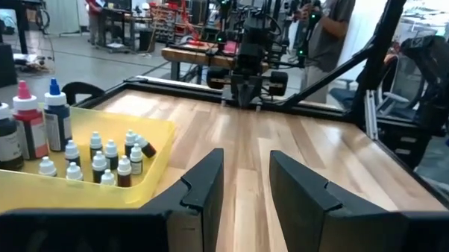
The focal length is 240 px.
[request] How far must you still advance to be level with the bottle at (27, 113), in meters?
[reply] In the gripper's forward direction, the gap from the tips to the bottle at (27, 113) measures 0.228 meters.
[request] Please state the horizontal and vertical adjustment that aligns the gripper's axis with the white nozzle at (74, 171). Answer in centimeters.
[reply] In the tool frame, pointing the fingers straight at the white nozzle at (74, 171) calls for a shift of 20.0 centimeters to the left and 10.3 centimeters down.
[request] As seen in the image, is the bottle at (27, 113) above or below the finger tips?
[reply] The bottle at (27, 113) appears above the finger tips in the image.
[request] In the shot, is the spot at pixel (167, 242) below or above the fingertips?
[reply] The spot at pixel (167, 242) appears below the fingertips in the shot.
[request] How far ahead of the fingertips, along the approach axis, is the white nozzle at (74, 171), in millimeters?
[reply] The approach depth from the fingertips to the white nozzle at (74, 171) is about 156 millimeters.
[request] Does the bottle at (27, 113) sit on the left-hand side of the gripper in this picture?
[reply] yes
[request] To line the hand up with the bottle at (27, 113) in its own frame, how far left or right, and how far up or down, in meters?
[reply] To center the bottle at (27, 113) on the tool axis, the gripper moves 0.300 meters to the left and 0.053 meters down.
